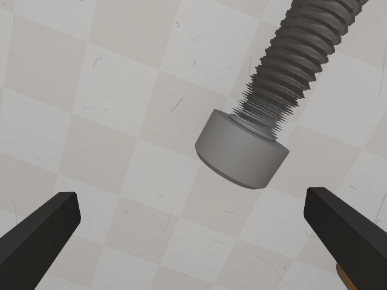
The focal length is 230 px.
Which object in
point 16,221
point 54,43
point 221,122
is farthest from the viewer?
point 16,221

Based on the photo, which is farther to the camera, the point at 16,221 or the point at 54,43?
the point at 16,221

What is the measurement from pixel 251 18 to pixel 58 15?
0.076 m

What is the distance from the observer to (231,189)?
0.108 metres

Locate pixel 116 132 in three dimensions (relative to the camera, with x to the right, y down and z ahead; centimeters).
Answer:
(-3.5, -0.6, 10.3)

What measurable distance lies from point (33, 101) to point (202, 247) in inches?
4.15

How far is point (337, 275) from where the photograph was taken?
0.385 ft

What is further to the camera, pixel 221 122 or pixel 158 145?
pixel 158 145

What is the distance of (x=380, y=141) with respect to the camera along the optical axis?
0.098 meters

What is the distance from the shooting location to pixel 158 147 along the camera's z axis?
0.342ft

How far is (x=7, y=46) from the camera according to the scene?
3.79 inches

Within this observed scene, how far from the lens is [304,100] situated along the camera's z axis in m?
0.095

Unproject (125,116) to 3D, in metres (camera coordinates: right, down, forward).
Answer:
(-0.030, -0.012, 0.101)

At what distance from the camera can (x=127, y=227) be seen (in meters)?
0.117

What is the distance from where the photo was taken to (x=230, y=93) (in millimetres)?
96

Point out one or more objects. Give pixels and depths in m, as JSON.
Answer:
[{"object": "bolt", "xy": [284, 74], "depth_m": 0.071}]

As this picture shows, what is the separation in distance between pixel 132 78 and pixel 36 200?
8.0cm

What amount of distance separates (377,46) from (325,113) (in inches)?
1.20
